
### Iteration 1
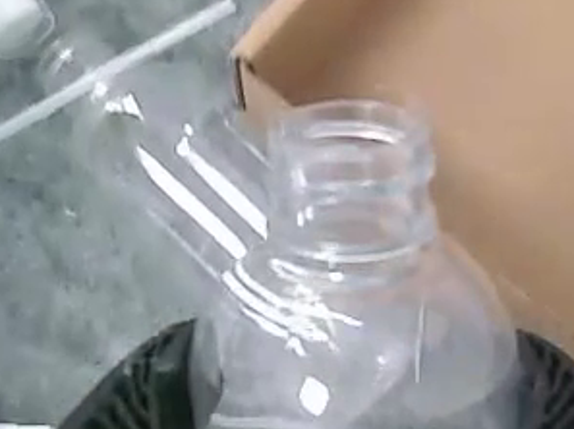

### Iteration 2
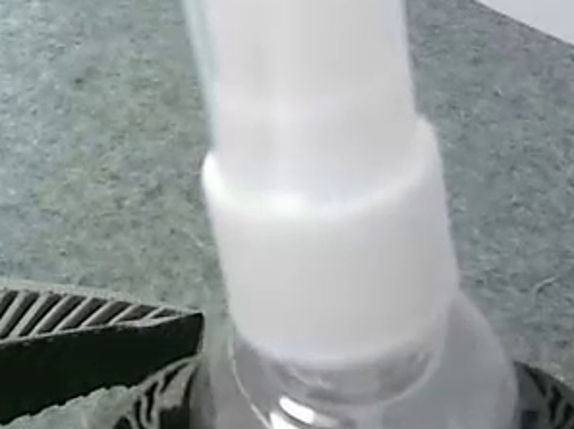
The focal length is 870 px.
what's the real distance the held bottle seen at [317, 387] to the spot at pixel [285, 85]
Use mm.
37 mm
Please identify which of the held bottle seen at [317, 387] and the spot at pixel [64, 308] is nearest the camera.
the held bottle seen at [317, 387]
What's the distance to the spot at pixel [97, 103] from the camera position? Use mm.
558 mm
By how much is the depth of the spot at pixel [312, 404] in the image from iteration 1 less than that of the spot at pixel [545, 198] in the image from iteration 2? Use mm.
361 mm
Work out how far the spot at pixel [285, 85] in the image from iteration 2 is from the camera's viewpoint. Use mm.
84 mm
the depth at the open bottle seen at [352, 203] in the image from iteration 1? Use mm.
117 mm
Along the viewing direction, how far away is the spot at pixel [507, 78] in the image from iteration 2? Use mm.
549 mm
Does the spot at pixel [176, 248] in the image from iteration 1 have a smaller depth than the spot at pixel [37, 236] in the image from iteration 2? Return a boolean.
true
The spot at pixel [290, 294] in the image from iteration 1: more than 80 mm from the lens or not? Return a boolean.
true
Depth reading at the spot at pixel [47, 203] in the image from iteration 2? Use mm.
509 mm
